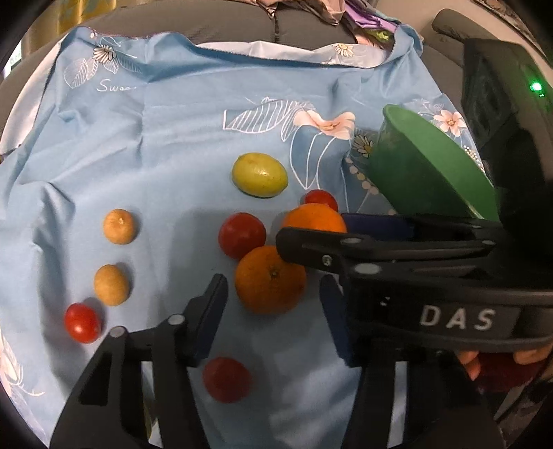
farther from camera (the point at (147, 281) vs the yellow-green fruit near (260, 175)) = The yellow-green fruit near (260, 175).
the red tomato near (242, 236) depth estimate = 132 mm.
line length the small brown fruits near (118, 226) to the yellow-green fruit near (260, 175) = 114 mm.
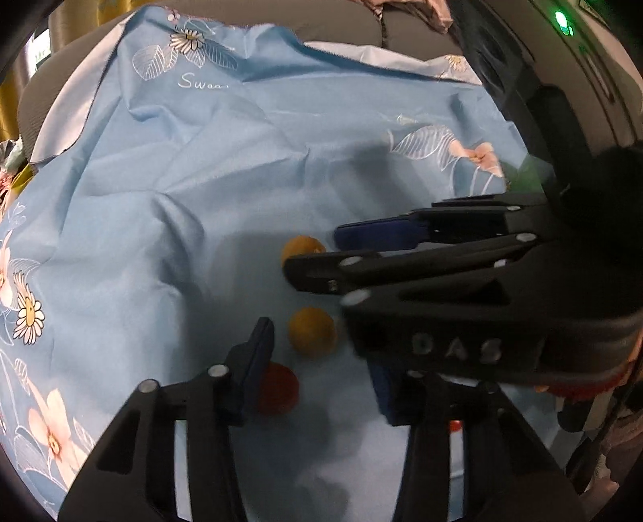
farther from camera (the blue floral cloth near (169, 225) vs the red fruit near (277, 390)) = The blue floral cloth.
the point at (177, 373) depth estimate = 89 mm.
line length the red fruit near (277, 390) to the blue floral cloth near (169, 225) = 110 mm.
